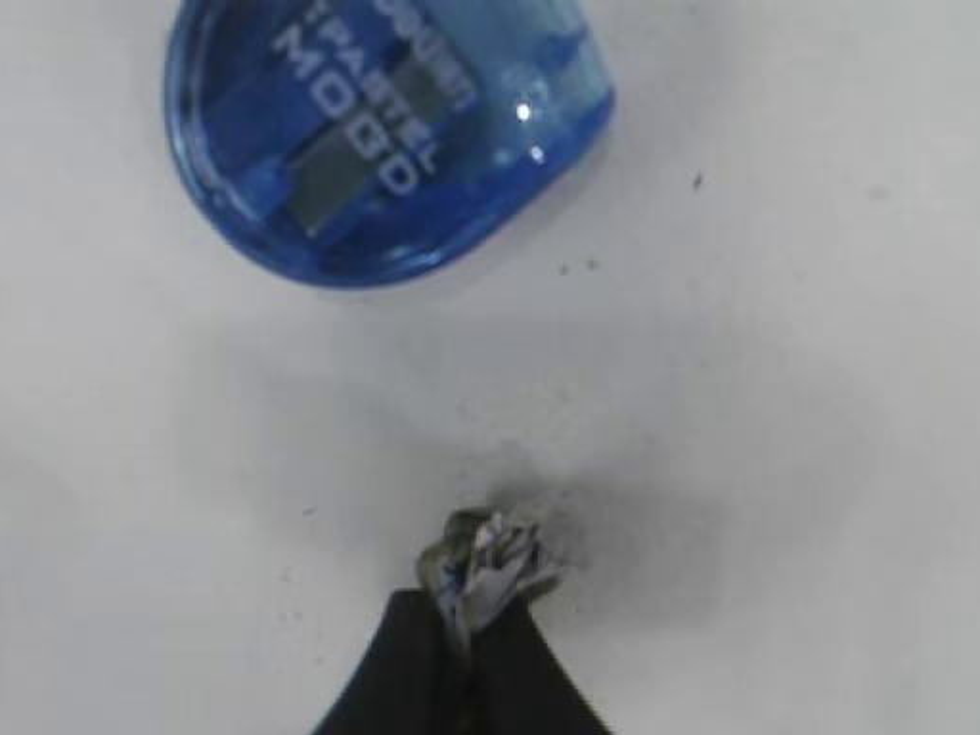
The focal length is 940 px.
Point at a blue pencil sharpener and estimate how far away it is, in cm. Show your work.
Location: (389, 136)
Endpoints: (169, 144), (592, 144)
Span in the image = 592 - 169 = 423 px
Physical span ≈ 4.0 cm
Depth = focal length · physical span / span in the image = 940 · 4.0 / 423 = 8.9 cm
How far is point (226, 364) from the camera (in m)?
0.114
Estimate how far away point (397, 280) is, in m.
0.095
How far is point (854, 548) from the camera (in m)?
0.125
